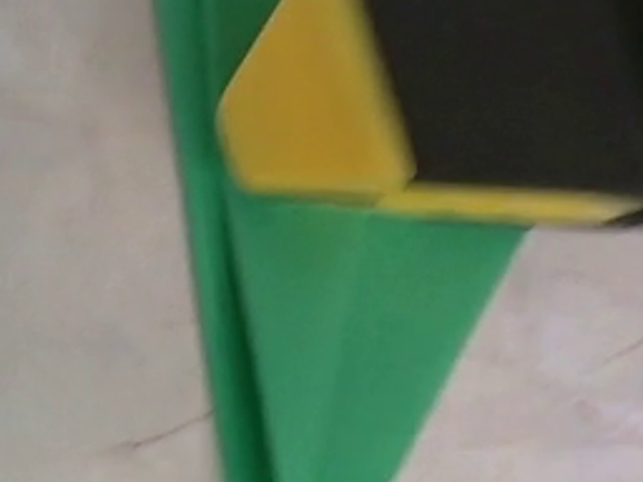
Question: Tell me the distance from the viewpoint to the surface at [320, 279].
(a) 0.181m (b) 0.496m (c) 0.300m (d) 0.822m
Answer: a

Question: Of the two, the surface at [498, 21] and the surface at [124, 385], which one is farther back?
(a) the surface at [124, 385] (b) the surface at [498, 21]
Answer: a

Question: Report the point-to-point distance between the surface at [518, 101] and the surface at [624, 48].
(a) 0.015m (b) 0.028m
Answer: a

Question: Depth estimate for the surface at [503, 475], please.
(a) 0.055m (b) 0.028m (c) 0.106m (d) 0.205m
Answer: d

